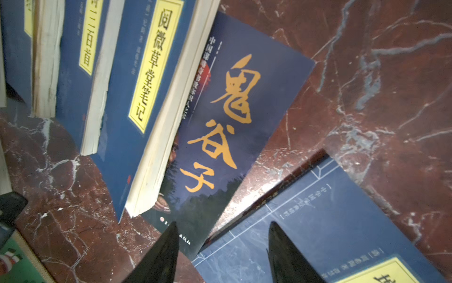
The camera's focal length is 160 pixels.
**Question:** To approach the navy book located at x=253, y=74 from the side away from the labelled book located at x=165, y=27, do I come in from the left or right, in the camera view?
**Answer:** right

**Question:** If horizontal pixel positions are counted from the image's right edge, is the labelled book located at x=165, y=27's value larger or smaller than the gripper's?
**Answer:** larger

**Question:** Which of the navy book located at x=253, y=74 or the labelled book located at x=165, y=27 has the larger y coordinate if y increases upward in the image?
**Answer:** the labelled book

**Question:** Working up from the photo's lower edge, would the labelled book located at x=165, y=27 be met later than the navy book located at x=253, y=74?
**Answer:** yes

